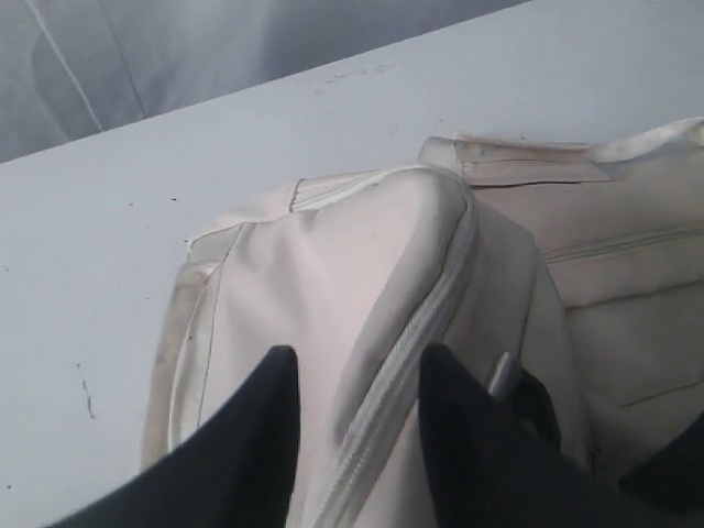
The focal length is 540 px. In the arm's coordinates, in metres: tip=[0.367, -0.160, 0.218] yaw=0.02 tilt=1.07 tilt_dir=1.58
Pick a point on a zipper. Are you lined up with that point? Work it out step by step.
Zipper: pixel (629, 242)
Where the gripper would land, going straight down: (354, 451)
Error right in the picture: about 0.183 m
Error up in the picture: about 0.177 m
Picture right, in the arm's axes = (cos(yaw), sin(yaw)) = (cos(0.02), sin(0.02)) = (1.000, 0.020)
Picture up, in the arm's axes = (-sin(yaw), cos(yaw)) = (-0.020, 1.000)
Move = error right * picture right + error up * picture up = 0.183 * (1.000, 0.020) + 0.177 * (-0.020, 1.000) = (0.179, 0.181) m
New position = tip + move = (0.367, -0.160) + (0.179, 0.181) = (0.546, 0.021) m
Distance to move = sqrt(0.179^2 + 0.181^2) = 0.255 m
Lined up (within 0.02 m)? 0.255 >= 0.02, so no
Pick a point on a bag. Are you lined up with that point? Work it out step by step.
Bag: pixel (612, 211)
Where the gripper would land, going straight down: (354, 451)
Error right in the picture: about 0.176 m
Error up in the picture: about 0.200 m
Picture right, in the arm's axes = (cos(yaw), sin(yaw)) = (cos(0.02), sin(0.02)) = (1.000, 0.020)
Picture up, in the arm's axes = (-sin(yaw), cos(yaw)) = (-0.020, 1.000)
Move = error right * picture right + error up * picture up = 0.176 * (1.000, 0.020) + 0.200 * (-0.020, 1.000) = (0.172, 0.204) m
New position = tip + move = (0.367, -0.160) + (0.172, 0.204) = (0.539, 0.044) m
Distance to move = sqrt(0.172^2 + 0.204^2) = 0.267 m
Lined up (within 0.02 m)? 0.267 >= 0.02, so no
